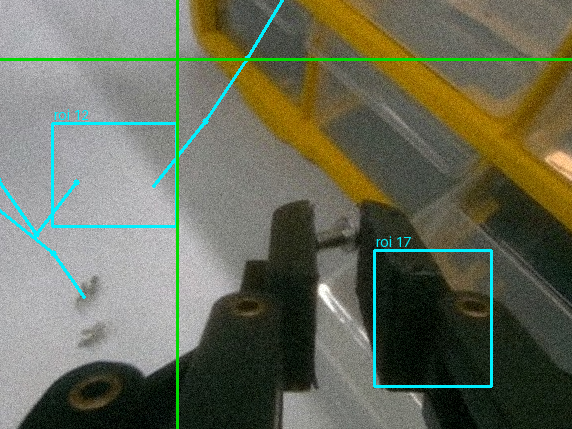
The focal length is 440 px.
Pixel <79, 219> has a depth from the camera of 10.9 inches.
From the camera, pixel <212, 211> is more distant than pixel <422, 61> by 3.6 inches.
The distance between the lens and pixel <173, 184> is 11.7 inches.
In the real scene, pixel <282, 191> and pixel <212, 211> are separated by 1.9 inches, point to point.
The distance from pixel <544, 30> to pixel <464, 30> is 1.3 inches.
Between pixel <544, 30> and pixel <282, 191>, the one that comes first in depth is pixel <544, 30>.
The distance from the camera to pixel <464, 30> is 6.9 inches.
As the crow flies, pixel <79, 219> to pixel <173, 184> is 2.4 inches.
